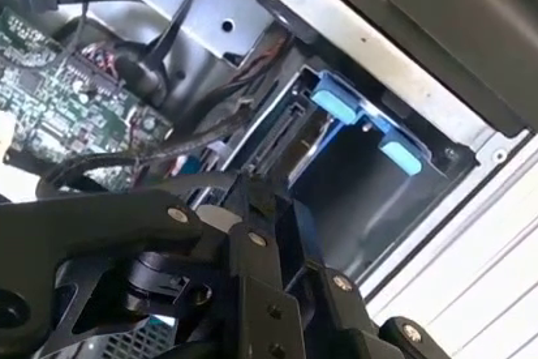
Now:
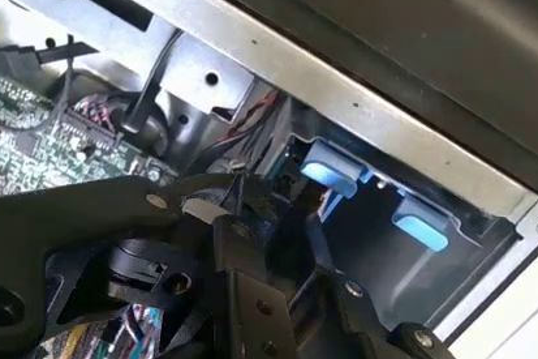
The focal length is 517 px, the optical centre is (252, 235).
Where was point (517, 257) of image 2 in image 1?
[474, 181]
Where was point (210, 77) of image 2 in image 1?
[225, 25]
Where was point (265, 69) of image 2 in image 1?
[295, 2]
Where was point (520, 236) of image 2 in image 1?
[478, 163]
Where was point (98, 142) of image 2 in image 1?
[100, 88]
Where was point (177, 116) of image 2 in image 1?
[175, 72]
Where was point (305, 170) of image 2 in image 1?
[315, 97]
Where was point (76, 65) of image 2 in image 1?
[87, 13]
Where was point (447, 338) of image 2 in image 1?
[414, 250]
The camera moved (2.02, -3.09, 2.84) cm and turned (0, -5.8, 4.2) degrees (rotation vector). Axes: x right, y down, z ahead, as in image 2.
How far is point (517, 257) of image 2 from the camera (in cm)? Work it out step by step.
In image 1: (474, 181)
Lens distortion: small
Corrected for the turn = (474, 181) rotated by (0, 5.8, -4.2) degrees = (534, 159)
Parallax in y = 159 - 257 = -98 px
Pixels from centre = 159 - 235 = -76 px
Depth = (focal length * move down - pixels from centre * move ahead) / parallax = (517 * (-3.09) - (-76) * 2.84) / (-98) = (-1597.53 - (-215.84)) / (-98) = -1381.69 / (-98) = 14.1 cm
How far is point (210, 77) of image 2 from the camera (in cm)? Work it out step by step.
In image 1: (225, 25)
Lens distortion: small
Corrected for the turn = (225, 25) rotated by (0, 5.8, -4.2) degrees = (262, 26)
Parallax in x = 262 - 210 = 52 px
Pixels from centre = 262 - 252 = 10 px
Depth = (focal length * move right - pixels from centre * move ahead) / parallax = (517 * 2.02 - 10 * 2.84) / 52 = (1044.34 - 28.4) / 52 = 1015.94 / 52 = 19.5 cm
